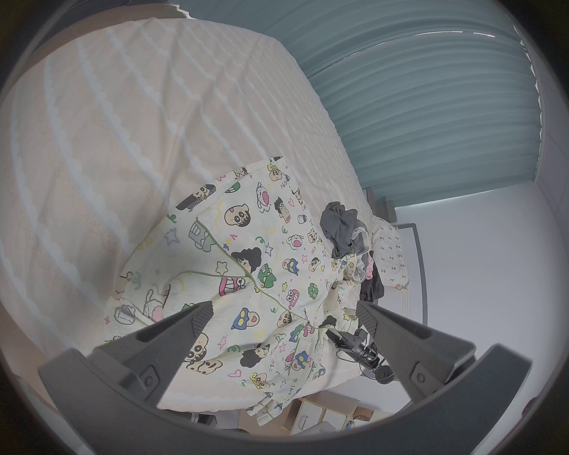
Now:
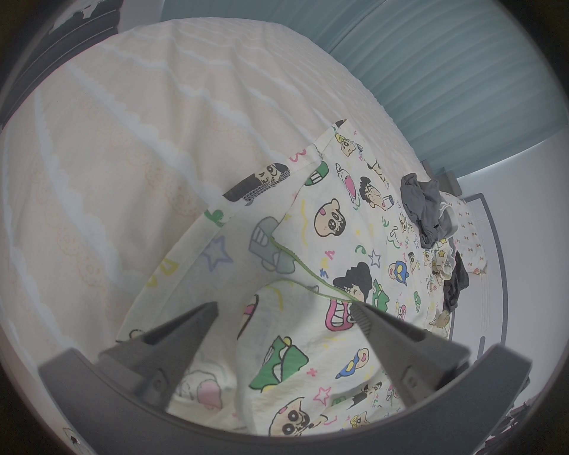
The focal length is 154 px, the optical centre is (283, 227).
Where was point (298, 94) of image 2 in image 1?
[252, 133]
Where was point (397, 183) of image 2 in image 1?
[320, 207]
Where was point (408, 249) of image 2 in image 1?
[313, 254]
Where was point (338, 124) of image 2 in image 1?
[275, 158]
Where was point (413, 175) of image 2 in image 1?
[337, 203]
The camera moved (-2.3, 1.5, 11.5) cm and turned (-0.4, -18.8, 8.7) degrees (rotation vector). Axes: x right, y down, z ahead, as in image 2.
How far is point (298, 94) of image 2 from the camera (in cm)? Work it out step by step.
Match in image 1: (252, 133)
Lens distortion: too large to triangulate
Depth: about 20.6 cm
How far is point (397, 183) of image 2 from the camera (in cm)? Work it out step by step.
Match in image 1: (320, 207)
Lens distortion: too large to triangulate
Depth: about 33.9 cm
